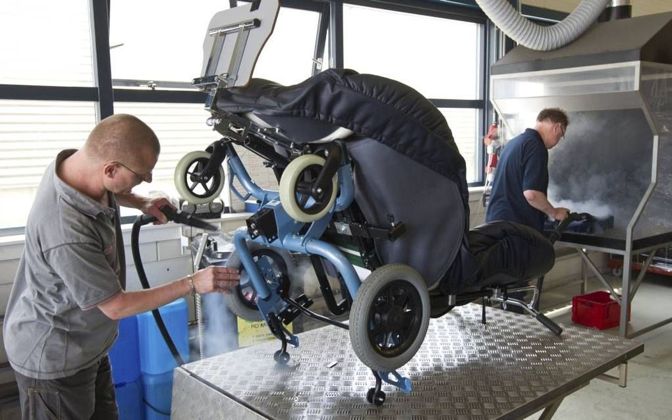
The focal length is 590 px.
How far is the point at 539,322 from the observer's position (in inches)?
110

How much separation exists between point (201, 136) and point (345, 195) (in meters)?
2.46

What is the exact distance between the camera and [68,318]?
6.03 feet

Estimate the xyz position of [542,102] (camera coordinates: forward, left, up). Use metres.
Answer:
(4.45, -1.57, 0.82)

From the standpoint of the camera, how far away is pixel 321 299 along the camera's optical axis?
13.4 ft

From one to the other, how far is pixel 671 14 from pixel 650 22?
13cm

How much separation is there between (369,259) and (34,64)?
2.52 metres

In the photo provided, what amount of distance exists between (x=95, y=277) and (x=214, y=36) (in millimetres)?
868

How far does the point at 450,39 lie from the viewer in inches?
234

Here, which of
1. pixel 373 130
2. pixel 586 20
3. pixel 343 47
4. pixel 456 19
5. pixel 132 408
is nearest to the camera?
pixel 373 130

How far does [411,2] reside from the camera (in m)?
5.20

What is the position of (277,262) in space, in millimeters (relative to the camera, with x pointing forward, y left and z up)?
(2275, 227, -206)

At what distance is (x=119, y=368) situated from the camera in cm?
311

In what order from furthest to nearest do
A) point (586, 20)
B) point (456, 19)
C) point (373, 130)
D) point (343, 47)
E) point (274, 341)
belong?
1. point (456, 19)
2. point (343, 47)
3. point (586, 20)
4. point (274, 341)
5. point (373, 130)

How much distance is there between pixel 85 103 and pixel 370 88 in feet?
8.09

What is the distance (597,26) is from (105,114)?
3380mm

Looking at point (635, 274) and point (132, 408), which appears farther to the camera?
point (635, 274)

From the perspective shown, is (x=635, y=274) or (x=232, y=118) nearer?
(x=232, y=118)

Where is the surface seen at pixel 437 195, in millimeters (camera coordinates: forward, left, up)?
(1884, -326, 46)

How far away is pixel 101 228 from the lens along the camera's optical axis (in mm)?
1835

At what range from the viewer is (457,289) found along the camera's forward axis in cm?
206

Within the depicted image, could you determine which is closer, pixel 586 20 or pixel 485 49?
pixel 586 20

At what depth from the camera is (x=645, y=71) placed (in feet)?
12.5
